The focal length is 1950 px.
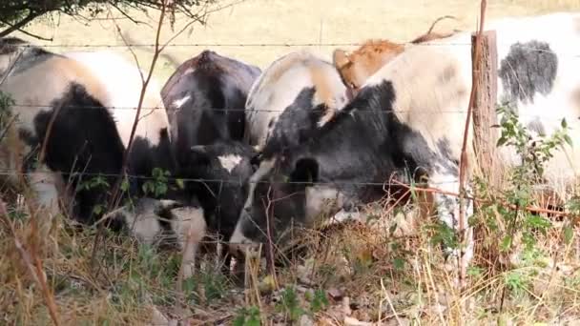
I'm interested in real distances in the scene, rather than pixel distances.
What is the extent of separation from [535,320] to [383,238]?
6.15 ft

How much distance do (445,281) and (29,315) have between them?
2.42m

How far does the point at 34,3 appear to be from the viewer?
39.5 ft

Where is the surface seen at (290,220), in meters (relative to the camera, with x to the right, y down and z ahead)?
(0.00, 0.43, 14.48)

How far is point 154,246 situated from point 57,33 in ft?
81.7

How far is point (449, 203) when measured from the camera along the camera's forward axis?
486 inches

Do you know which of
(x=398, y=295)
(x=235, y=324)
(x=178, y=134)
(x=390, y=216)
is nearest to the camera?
(x=235, y=324)

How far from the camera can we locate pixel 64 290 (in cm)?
1005

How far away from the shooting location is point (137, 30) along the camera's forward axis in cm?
3991

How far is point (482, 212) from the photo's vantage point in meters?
11.0

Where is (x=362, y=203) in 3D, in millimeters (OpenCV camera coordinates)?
(527, 293, 14109)

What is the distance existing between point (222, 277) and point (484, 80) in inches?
79.3

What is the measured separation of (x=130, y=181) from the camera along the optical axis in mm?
14734

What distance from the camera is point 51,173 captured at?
14273 millimetres

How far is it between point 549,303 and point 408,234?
148 cm

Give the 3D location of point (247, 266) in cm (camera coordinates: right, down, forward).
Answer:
(-23, 55, 1041)

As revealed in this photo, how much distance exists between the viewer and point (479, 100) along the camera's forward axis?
39.5 ft

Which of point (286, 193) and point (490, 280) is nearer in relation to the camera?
point (490, 280)

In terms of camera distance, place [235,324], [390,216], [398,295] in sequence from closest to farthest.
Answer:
1. [235,324]
2. [398,295]
3. [390,216]

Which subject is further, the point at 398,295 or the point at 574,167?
the point at 574,167

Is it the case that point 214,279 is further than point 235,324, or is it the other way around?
point 214,279

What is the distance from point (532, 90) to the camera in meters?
14.0

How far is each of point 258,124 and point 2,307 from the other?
938 cm
